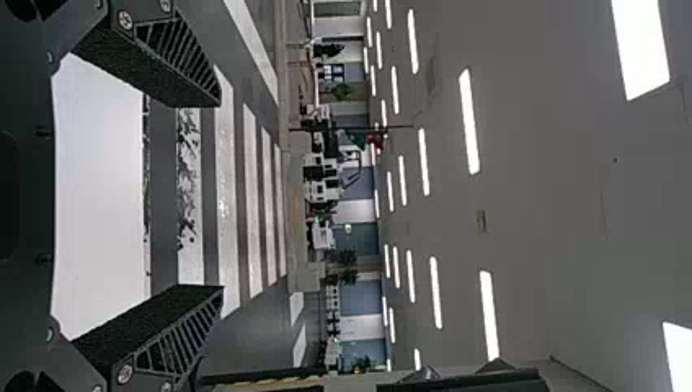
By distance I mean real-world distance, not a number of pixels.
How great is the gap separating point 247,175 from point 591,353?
3567mm

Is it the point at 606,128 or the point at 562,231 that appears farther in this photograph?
the point at 562,231

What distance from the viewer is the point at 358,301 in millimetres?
15303

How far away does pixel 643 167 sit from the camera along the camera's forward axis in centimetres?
187.5

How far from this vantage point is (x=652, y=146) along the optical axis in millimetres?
1821

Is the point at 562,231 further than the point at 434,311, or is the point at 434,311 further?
the point at 434,311

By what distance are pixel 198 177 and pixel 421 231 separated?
5.448 metres

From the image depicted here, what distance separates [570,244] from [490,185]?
4.577ft

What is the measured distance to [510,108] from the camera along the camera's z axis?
130.52 inches

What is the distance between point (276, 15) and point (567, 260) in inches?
255.93

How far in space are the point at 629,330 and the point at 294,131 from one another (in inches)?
230.84

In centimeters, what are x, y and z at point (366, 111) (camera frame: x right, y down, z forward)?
(60.0, -334.2, 1436.1)

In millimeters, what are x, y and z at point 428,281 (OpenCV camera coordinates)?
(1534, 1744, 7075)

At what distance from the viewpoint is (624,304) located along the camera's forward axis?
2.071 metres

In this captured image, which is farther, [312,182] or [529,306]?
[312,182]

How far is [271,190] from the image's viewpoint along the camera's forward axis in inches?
214.52

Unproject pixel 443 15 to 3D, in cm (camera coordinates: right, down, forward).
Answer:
(132.5, -259.3, 510.6)

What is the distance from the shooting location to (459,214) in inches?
195.44

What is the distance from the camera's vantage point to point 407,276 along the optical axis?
9.238 metres

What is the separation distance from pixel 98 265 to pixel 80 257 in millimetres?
33

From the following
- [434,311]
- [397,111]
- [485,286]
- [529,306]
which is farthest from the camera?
[397,111]

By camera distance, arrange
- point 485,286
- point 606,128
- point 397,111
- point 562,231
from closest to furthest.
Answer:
point 606,128 → point 562,231 → point 485,286 → point 397,111

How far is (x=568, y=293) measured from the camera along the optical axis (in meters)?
2.597
